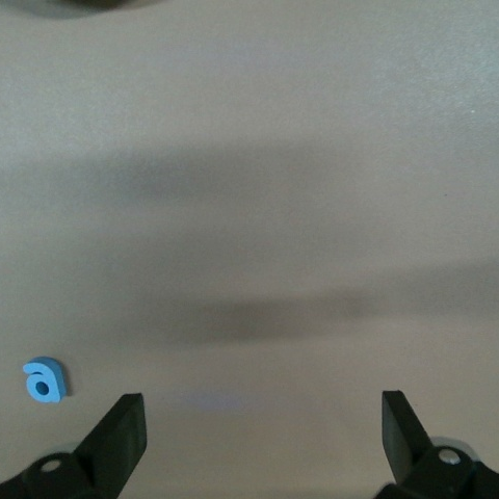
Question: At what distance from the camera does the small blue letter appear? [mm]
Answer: The small blue letter lies at roughly 294 millimeters from the camera.

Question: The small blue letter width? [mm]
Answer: Edge to edge, the small blue letter spans 27 millimeters.

